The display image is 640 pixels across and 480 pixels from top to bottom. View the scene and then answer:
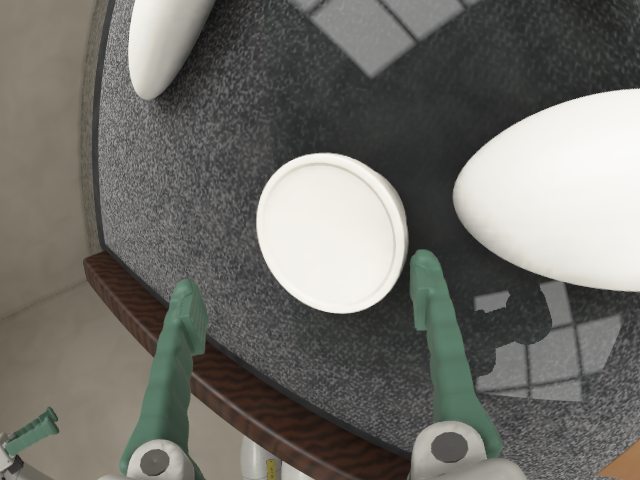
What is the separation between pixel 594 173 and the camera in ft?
0.29

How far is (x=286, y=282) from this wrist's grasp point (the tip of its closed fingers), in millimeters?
38

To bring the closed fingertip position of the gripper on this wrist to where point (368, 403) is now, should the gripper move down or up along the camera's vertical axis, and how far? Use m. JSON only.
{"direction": "down", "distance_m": 0.142}

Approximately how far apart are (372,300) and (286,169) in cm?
9.7

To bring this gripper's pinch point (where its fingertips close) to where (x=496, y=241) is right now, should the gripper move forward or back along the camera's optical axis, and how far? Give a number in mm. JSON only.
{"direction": "back", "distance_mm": 37}

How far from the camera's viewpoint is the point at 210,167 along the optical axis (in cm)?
28.3

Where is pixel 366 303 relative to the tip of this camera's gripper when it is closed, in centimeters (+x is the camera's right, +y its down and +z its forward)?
(3.8, 1.0, 0.7)

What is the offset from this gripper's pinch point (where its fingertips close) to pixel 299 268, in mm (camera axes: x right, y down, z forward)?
(-5, -10, 27)

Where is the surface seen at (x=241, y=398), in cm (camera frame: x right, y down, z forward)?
(-9.7, 19.6, 32.5)

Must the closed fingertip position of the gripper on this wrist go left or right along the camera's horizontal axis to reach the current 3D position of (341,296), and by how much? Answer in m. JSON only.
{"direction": "right", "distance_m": 0.023}

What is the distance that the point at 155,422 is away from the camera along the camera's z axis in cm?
7.2

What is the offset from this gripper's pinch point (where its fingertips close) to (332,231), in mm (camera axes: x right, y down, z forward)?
(17, -35, 6)

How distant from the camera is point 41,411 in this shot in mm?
1316

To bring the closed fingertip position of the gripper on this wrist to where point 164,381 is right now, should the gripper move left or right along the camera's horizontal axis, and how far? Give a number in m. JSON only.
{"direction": "left", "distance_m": 0.049}

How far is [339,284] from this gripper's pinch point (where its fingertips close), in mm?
26

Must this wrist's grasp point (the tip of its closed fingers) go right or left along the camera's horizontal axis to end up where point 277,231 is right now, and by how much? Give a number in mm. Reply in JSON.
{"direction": "left", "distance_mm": 20}

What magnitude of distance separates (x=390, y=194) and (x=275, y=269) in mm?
99

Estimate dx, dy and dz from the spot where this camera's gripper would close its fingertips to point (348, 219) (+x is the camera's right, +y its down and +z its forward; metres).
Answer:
(0.026, -0.041, -0.002)

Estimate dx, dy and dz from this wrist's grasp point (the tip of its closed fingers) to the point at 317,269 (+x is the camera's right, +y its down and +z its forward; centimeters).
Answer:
(0.7, -1.0, 2.0)
